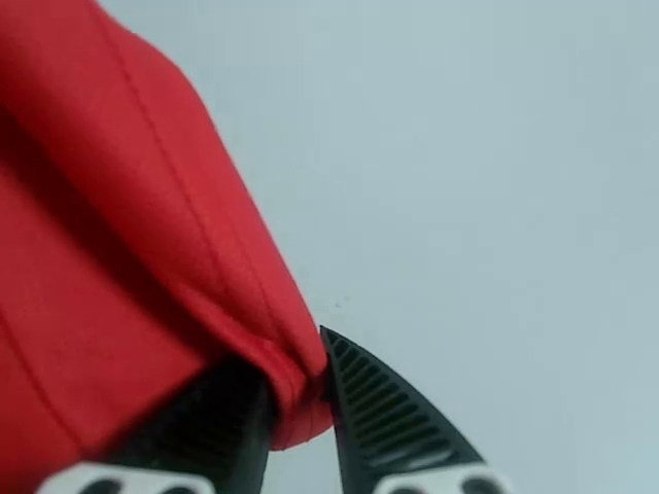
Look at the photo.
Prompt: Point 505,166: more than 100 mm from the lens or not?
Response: Yes.

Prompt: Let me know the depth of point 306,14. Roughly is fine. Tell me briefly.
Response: It's roughly 198 mm from the lens.

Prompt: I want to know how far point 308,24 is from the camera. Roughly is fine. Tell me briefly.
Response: The camera is 199 mm from point 308,24.

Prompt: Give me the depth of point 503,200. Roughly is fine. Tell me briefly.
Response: 227 mm from the camera.

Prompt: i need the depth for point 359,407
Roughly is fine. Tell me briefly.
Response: Roughly 97 mm.

